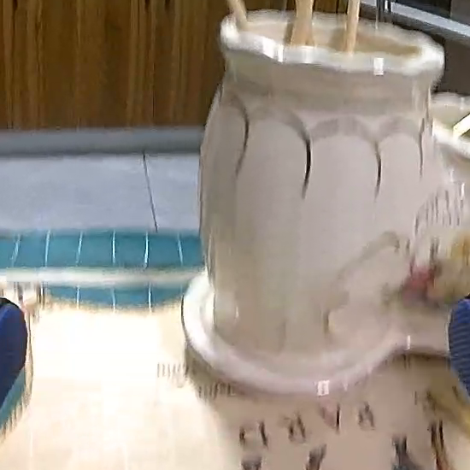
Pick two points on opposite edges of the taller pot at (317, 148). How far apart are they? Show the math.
Actual size ≈ 16.0 cm
Edge pixels: (305, 393), (332, 17)
Size in the image = sqrt((332 - 305)^2 + (393 - 17)^2) = 377 px
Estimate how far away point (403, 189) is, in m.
0.174
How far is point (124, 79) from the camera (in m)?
1.607
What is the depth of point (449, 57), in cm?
82.8
